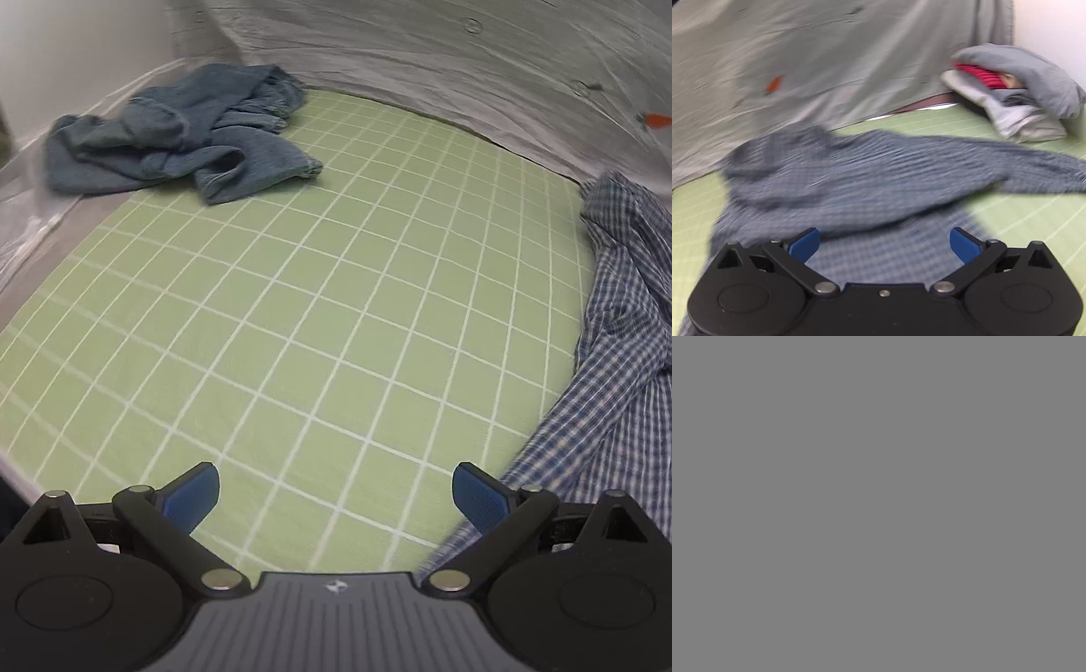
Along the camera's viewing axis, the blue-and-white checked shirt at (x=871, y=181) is thirty centimetres out.
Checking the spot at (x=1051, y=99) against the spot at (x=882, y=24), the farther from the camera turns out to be the spot at (x=882, y=24).
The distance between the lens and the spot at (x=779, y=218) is twenty-five centimetres.
